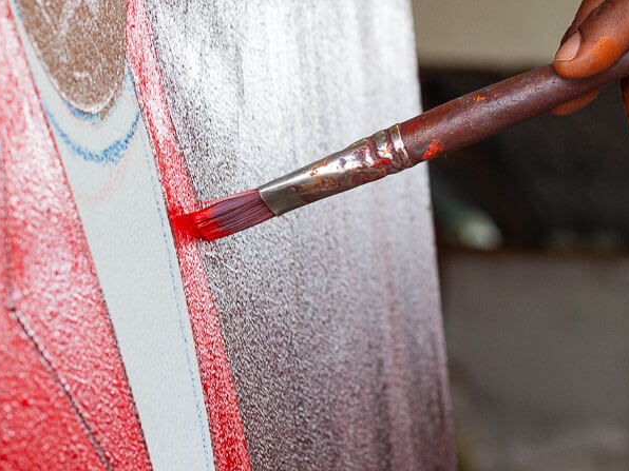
How far away does the metal ferrule sit from the point where this was shot, in inches? Roughly is fine. Just the number.
23

Is point (67, 270) more in the foreground than the paintbrush? (Y/N)
Y

the wooden brush handle vs point (98, 164), which is further away
wooden brush handle

the depth at point (143, 196), in inches? Roughly is fine. Just the number.
20

From the camera, how far is point (83, 312), in inches? Roughly is fine. Just the number.
18

